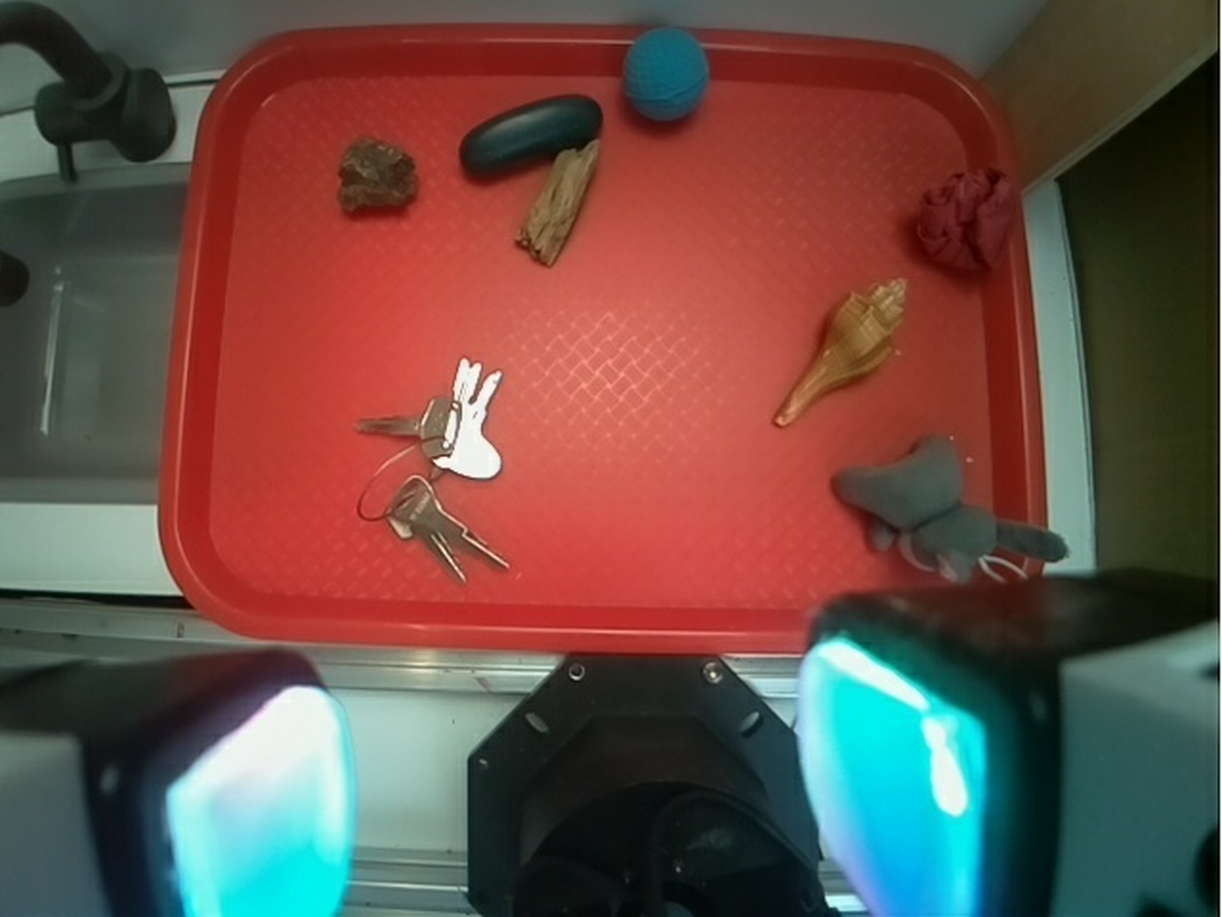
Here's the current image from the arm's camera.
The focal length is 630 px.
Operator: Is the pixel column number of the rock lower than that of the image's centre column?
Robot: yes
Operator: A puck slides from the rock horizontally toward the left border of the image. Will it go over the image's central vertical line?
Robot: no
